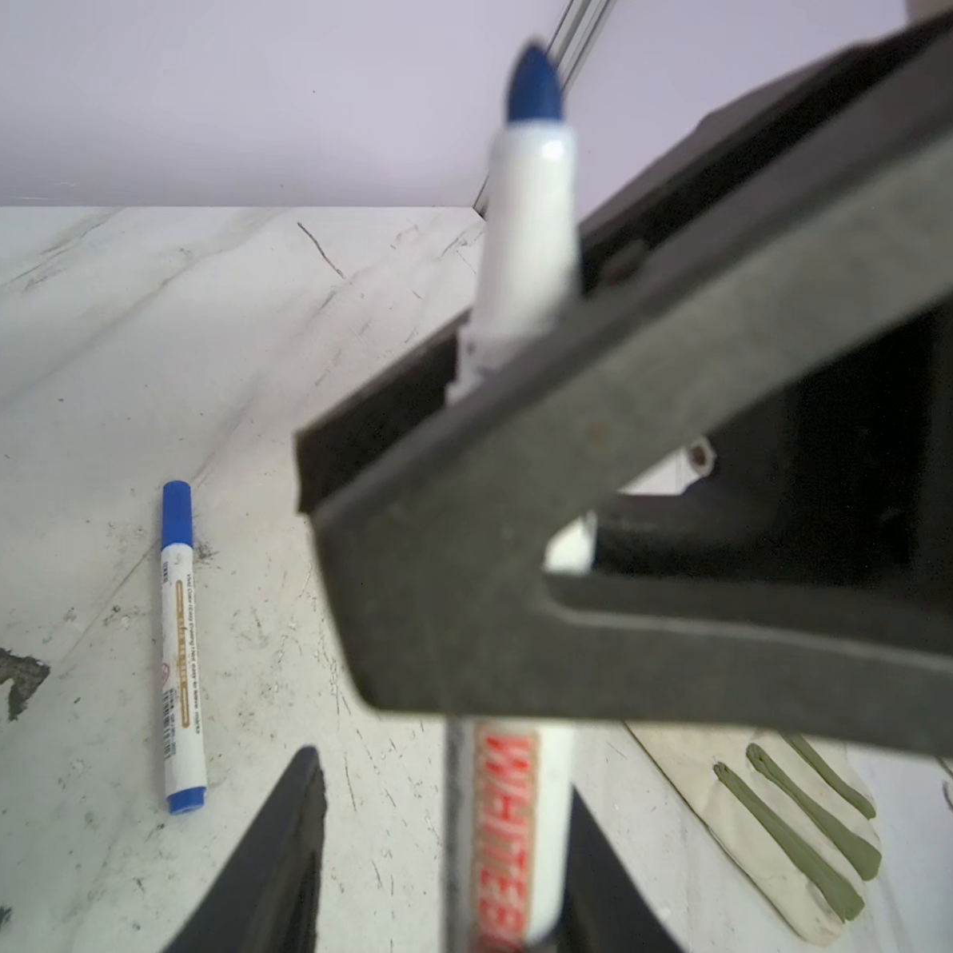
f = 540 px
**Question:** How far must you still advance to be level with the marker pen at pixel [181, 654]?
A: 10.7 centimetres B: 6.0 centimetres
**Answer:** A

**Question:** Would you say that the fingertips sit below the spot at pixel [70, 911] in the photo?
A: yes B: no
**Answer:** B

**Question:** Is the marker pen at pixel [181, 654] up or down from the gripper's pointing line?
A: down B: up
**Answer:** A

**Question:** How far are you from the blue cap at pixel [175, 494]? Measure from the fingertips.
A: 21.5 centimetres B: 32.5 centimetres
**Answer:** A

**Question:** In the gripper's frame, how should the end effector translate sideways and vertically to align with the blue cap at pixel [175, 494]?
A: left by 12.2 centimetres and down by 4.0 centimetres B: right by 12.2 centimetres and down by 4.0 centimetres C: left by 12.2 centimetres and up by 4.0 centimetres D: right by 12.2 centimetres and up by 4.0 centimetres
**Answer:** A

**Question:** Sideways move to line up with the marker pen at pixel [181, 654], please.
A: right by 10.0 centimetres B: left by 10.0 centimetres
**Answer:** B

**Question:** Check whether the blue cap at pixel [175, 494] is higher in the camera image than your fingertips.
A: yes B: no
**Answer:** A

